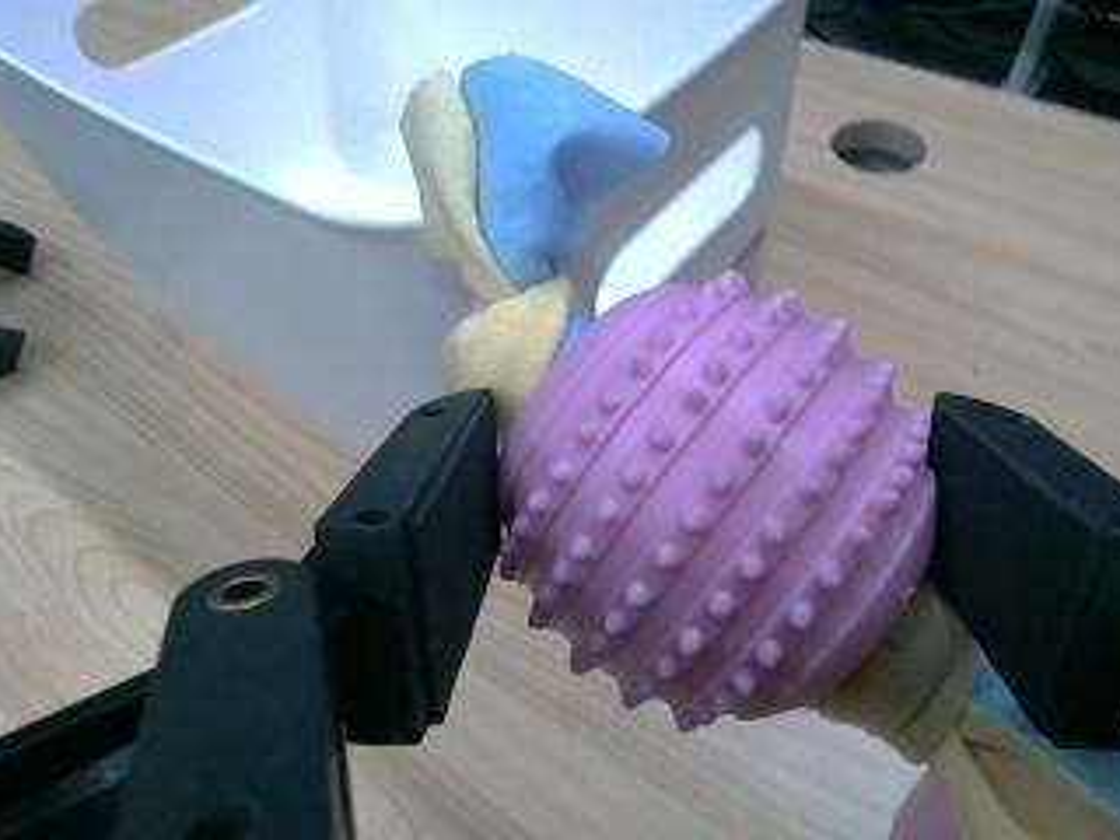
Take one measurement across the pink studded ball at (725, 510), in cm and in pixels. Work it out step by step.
Actual size ≈ 4.4 cm
Endpoints: (559, 360), (874, 644)
Size in the image = √((874 - 559)² + (644 - 360)²) = 424 px
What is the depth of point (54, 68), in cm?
28.4
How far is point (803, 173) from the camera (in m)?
0.393
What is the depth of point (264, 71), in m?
0.349
